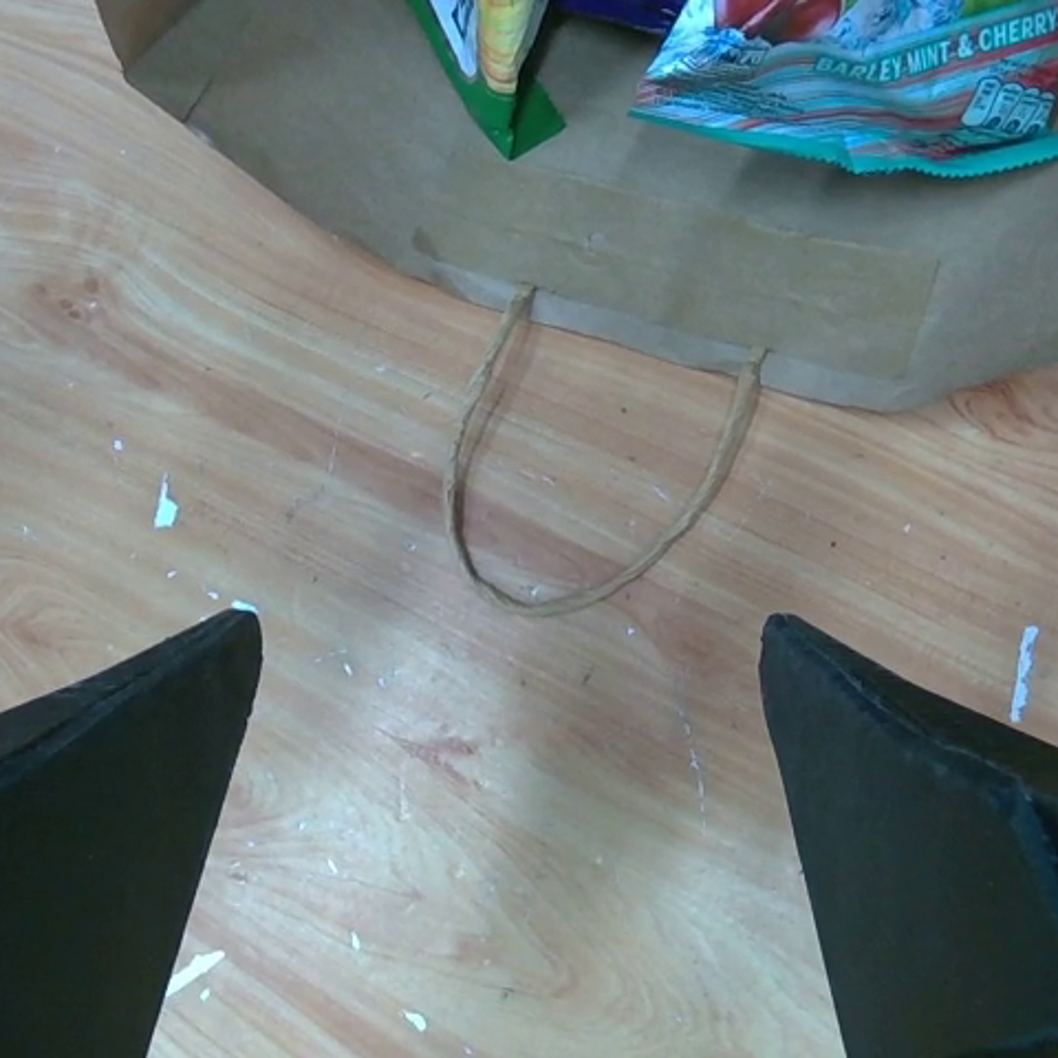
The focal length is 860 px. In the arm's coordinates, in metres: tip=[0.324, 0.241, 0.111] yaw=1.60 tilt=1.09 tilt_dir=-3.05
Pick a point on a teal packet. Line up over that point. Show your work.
Teal packet: pixel (865, 87)
Where the gripper would land: (560, 668)
Error right in the picture ~ 0.082 m
Error up in the picture ~ 0.138 m
Picture right, in the arm's axes = (cos(yaw), sin(yaw)) = (cos(1.60), sin(1.60)) = (-0.029, 1.000)
Picture up, in the arm's axes = (-sin(yaw), cos(yaw)) = (-1.000, -0.029)
Move = error right * picture right + error up * picture up = 0.082 * (-0.029, 1.000) + 0.138 * (-1.000, -0.029) = (-0.140, 0.078) m
Goal = tip + move = (0.324, 0.241) + (-0.140, 0.078) = (0.184, 0.319) m
Length of the move = sqrt((-0.140)**2 + 0.078**2) = 0.160 m
Already lined up (within 0.02 m)? 0.160 >= 0.02, so no
